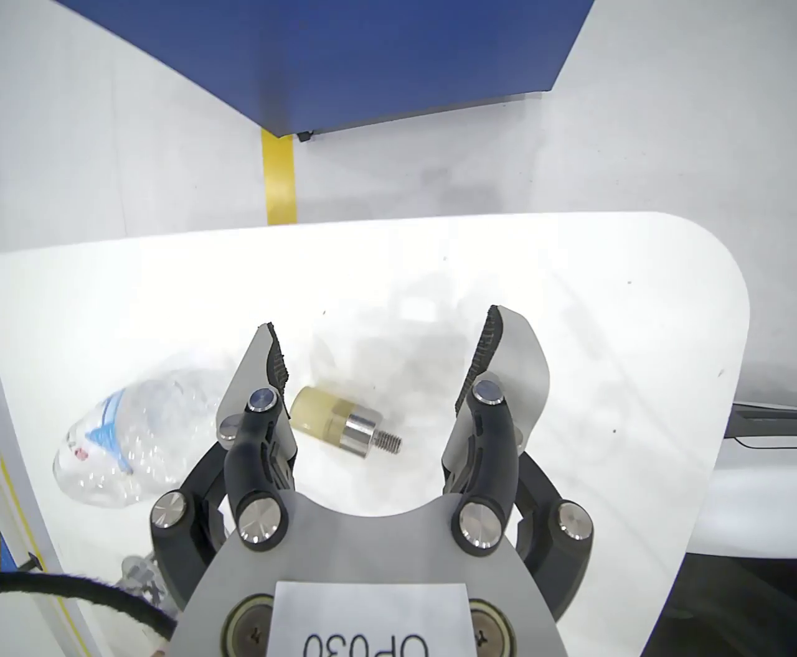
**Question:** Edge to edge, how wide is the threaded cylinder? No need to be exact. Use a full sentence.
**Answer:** The threaded cylinder measures 2 cm across.

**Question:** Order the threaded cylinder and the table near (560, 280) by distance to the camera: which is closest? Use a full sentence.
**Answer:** Of the threaded cylinder and the table, the one in front from the camera's view is the table.

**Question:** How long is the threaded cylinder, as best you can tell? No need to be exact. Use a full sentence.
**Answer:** The actual length of the threaded cylinder is close to 6 cm.

